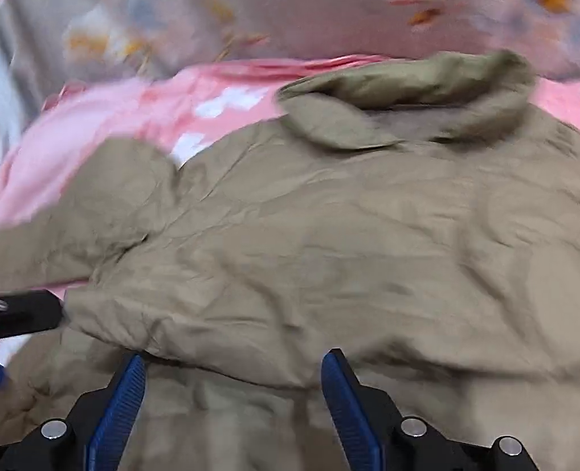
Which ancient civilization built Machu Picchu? The Inca
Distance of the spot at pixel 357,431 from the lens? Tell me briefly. Maybe 7.8 cm.
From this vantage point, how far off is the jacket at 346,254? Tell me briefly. The camera is 20.6 cm from the jacket at 346,254.
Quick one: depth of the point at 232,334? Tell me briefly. Somewhere near 17.3 cm.
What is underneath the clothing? Pink and white patterned fabric
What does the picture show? A garment is spread out on patterned fabric, with dark gripper parts at the lower edge of the view.
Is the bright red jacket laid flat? The jacket isn't bright red; it's a drab olive-brown.
